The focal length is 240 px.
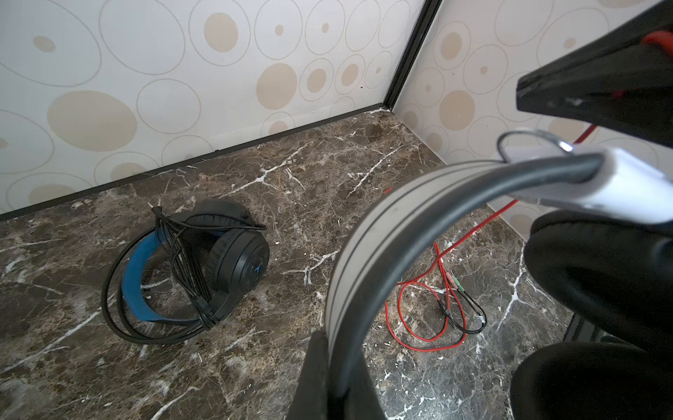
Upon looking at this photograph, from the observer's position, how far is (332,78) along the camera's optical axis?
625 millimetres

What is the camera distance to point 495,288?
505mm

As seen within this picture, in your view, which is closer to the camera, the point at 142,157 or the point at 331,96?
the point at 142,157

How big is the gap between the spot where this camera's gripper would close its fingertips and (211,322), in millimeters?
294

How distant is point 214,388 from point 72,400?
160mm

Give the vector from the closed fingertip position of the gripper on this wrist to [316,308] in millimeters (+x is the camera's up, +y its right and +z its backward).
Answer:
(-106, -29, -307)

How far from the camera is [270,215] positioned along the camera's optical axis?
18.84 inches

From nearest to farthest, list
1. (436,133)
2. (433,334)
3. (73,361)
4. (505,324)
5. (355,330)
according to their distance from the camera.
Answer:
(355,330) → (73,361) → (433,334) → (505,324) → (436,133)

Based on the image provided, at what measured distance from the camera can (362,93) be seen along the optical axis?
29.10 inches

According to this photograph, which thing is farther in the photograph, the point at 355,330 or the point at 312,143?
the point at 312,143

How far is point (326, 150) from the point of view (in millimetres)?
612

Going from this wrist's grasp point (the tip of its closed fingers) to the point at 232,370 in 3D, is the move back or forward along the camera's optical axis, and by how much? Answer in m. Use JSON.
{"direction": "forward", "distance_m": 0.241}

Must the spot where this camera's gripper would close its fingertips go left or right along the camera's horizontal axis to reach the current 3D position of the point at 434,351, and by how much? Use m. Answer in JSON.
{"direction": "right", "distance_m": 0.175}

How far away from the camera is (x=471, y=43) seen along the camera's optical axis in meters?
0.598

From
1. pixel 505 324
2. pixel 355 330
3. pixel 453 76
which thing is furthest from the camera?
pixel 453 76

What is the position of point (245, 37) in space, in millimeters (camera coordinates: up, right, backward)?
(296, -161, -433)

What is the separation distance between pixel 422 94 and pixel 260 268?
0.694 metres

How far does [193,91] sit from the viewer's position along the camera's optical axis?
0.444 meters

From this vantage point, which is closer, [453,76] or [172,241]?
[172,241]

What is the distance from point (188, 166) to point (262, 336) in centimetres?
35.7

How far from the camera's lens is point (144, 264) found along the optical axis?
1.170 feet

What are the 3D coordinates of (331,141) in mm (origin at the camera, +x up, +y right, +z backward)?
(173, -7, -636)

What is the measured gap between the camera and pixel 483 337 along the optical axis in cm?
44.1

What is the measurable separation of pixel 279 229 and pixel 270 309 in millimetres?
142

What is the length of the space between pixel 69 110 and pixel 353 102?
0.628 metres

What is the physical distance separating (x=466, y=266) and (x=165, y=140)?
0.679m

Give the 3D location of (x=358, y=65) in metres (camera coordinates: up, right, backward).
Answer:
(0.372, 0.069, -0.649)
